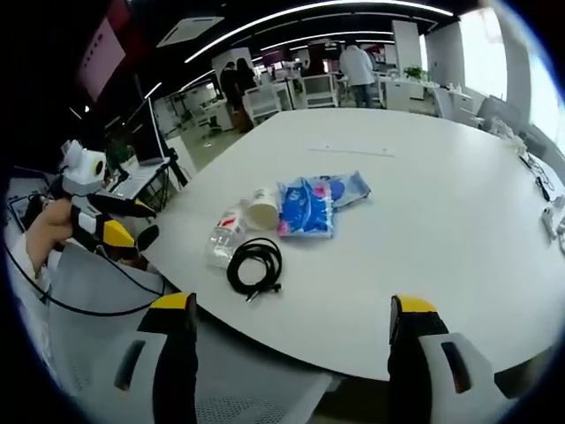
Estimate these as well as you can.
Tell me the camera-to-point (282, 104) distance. 3.225 meters.
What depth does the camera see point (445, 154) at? 0.466 meters.
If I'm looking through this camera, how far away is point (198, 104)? 4.275 meters.
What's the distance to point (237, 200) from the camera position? 0.505 meters.
